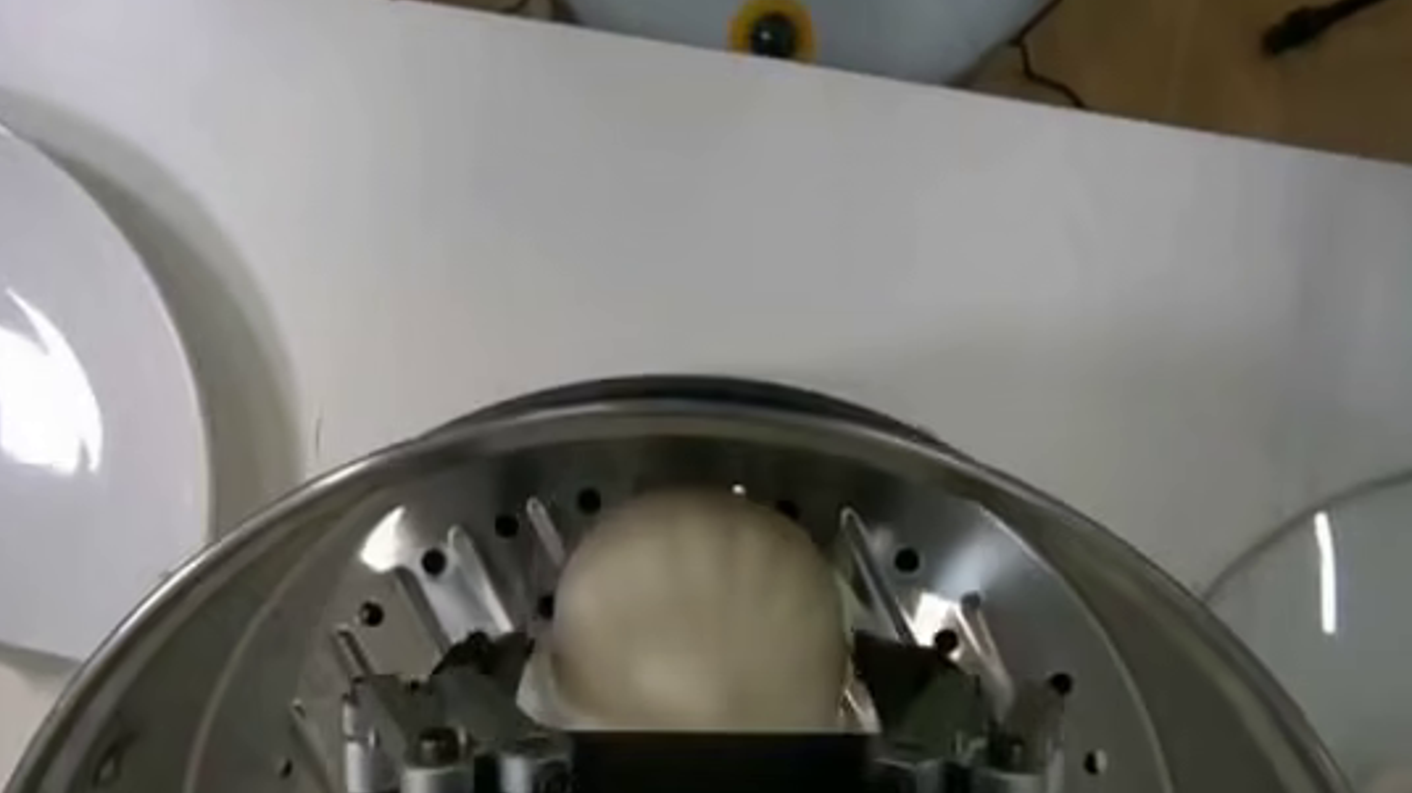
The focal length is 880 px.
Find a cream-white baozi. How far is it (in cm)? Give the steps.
Pixel: (691, 612)
Opposite edges: (554, 606), (844, 614)
Span in the image = √((844 - 554)² + (614 - 606)²) = 290 px
Actual span ≈ 7.8 cm
Distance = focal length · actual span / span in the image = 880 · 7.8 / 290 = 23.7 cm
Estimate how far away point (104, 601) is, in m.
0.38
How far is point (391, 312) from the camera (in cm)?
37.6
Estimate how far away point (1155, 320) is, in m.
0.37
